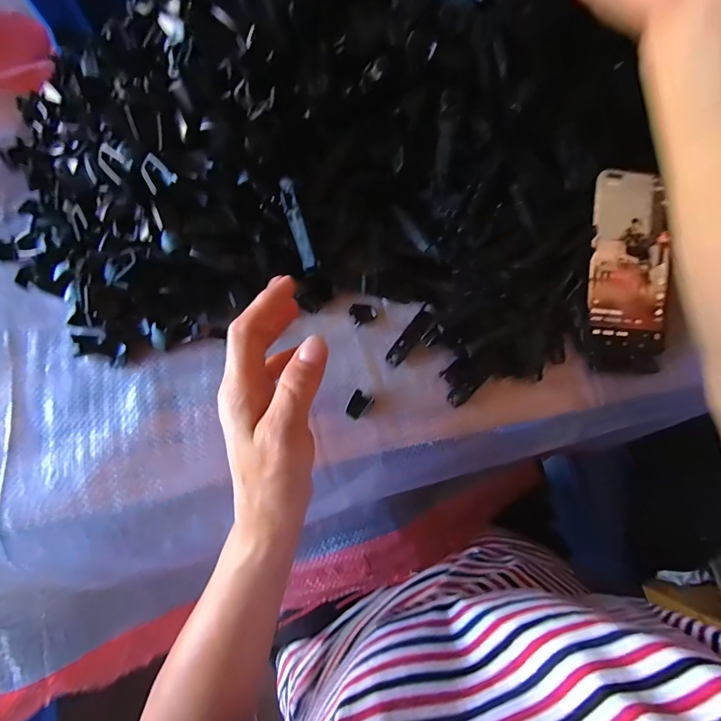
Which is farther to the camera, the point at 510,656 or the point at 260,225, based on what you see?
the point at 260,225

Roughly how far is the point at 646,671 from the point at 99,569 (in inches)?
14.69

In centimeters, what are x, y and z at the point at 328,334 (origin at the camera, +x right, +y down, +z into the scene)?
(-2.9, -2.3, 32.8)

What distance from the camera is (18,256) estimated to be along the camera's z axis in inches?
12.45

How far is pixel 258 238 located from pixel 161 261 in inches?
3.17

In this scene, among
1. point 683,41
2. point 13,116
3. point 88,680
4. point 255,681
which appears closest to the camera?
point 683,41

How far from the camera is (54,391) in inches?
12.04

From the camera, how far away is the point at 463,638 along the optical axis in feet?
0.721

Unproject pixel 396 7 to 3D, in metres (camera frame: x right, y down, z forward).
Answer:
(0.026, -0.257, 0.269)

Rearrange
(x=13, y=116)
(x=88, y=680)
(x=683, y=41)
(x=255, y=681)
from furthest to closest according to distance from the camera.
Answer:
(x=13, y=116) → (x=88, y=680) → (x=255, y=681) → (x=683, y=41)

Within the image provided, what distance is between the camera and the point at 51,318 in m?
0.318

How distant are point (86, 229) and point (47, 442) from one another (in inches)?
6.83

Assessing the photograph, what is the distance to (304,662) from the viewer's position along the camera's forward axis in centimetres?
34.2

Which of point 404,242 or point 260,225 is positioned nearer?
point 260,225

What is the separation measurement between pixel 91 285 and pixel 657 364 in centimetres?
48.6

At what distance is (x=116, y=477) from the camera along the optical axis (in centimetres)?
28.8

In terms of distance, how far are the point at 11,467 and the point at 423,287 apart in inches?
14.37

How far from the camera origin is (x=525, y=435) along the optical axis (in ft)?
1.037

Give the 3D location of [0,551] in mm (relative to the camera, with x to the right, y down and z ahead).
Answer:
(-277, 147, 284)

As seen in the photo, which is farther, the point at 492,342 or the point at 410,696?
the point at 492,342

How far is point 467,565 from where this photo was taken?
339 mm

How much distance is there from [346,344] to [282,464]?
0.531 ft

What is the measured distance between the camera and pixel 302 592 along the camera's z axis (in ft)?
1.149
